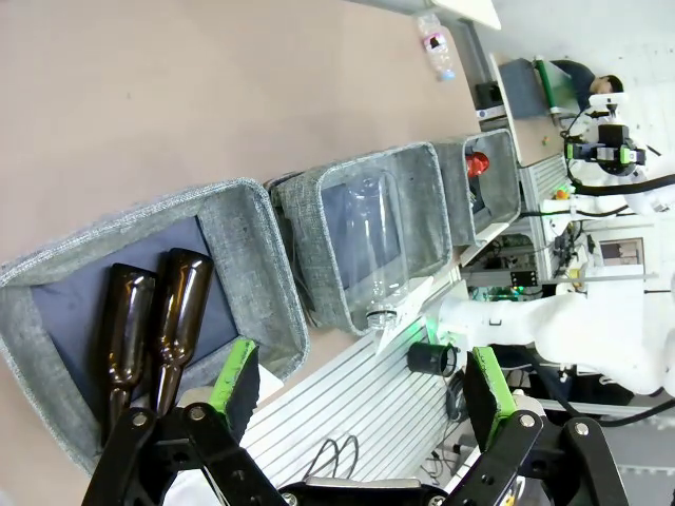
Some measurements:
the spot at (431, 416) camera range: 1005mm
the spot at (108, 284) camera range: 357mm
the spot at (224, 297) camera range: 452mm
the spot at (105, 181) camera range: 361mm
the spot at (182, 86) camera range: 421mm
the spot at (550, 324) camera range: 765mm
